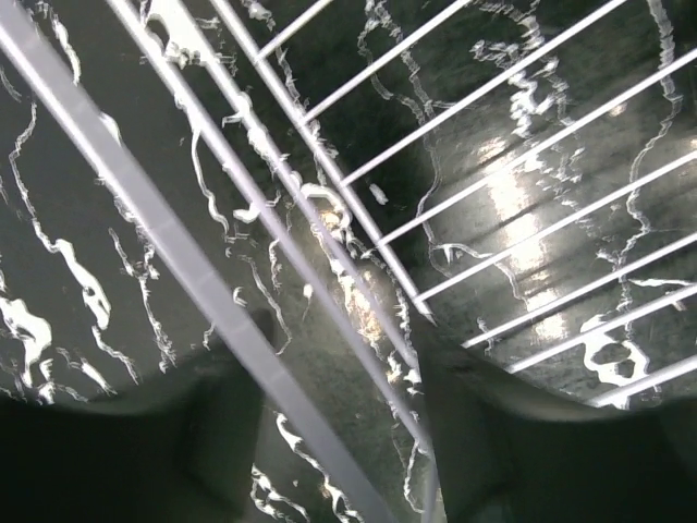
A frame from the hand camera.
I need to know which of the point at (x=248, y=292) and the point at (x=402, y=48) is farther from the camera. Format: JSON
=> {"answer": "point at (x=248, y=292)"}
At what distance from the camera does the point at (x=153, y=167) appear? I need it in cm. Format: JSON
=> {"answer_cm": 20.7}
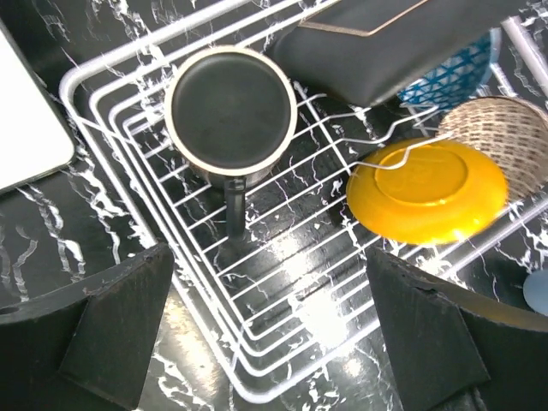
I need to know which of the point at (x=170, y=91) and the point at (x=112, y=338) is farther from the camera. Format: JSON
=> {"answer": "point at (x=170, y=91)"}
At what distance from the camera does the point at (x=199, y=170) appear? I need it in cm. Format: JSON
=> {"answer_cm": 26.5}
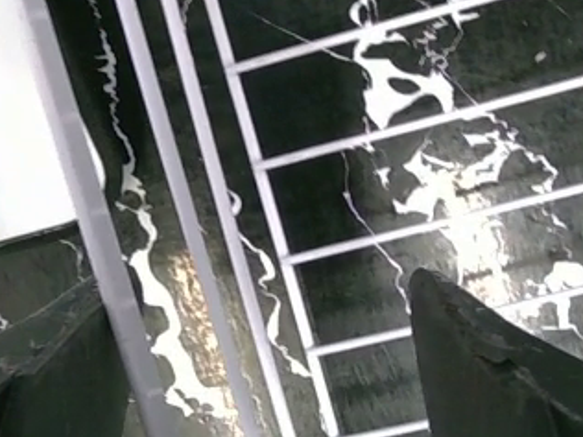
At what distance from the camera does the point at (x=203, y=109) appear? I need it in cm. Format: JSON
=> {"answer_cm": 22.8}
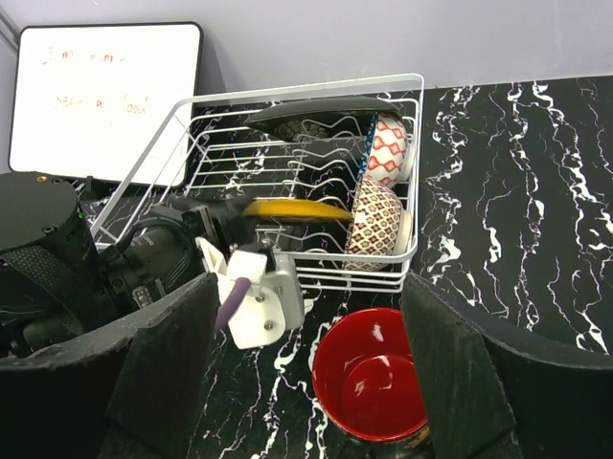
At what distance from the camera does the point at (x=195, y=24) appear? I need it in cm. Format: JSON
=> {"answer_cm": 65.9}
